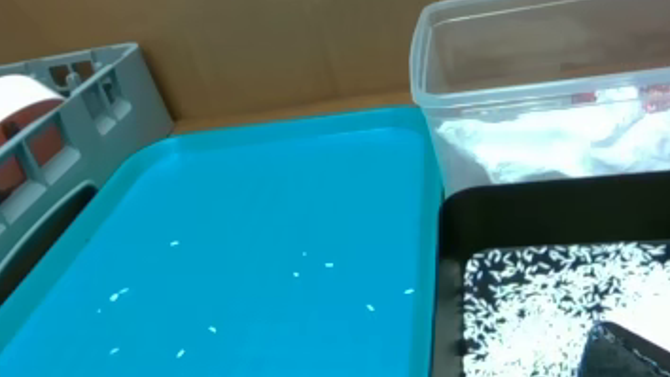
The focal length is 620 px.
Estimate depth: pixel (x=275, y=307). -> About 385 millimetres from the camera.
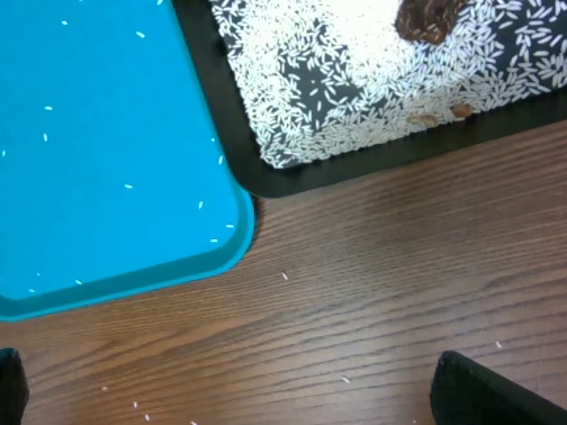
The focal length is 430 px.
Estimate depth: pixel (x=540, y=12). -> About 239 millimetres from the camera.
